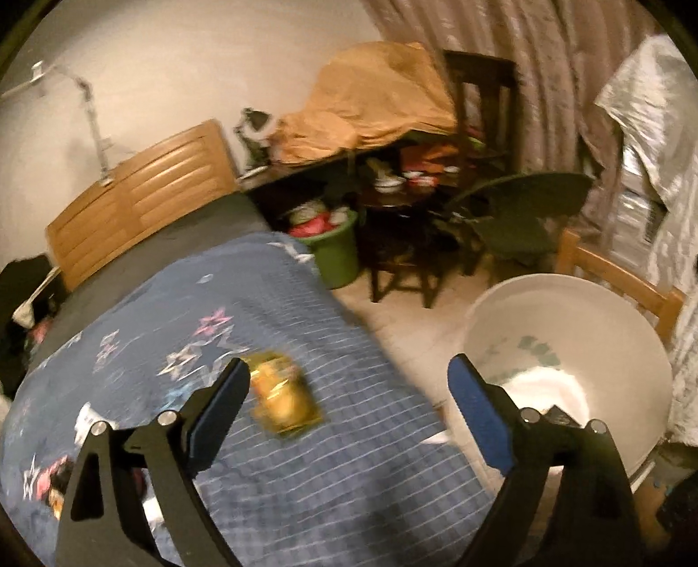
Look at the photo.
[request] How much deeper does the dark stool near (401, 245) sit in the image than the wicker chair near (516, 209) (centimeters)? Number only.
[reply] 63.5
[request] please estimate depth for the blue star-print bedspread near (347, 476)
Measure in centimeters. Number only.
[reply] 17.3
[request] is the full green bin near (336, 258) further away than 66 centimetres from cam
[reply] yes
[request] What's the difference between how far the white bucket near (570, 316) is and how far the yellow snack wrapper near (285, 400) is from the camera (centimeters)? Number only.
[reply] 5.7
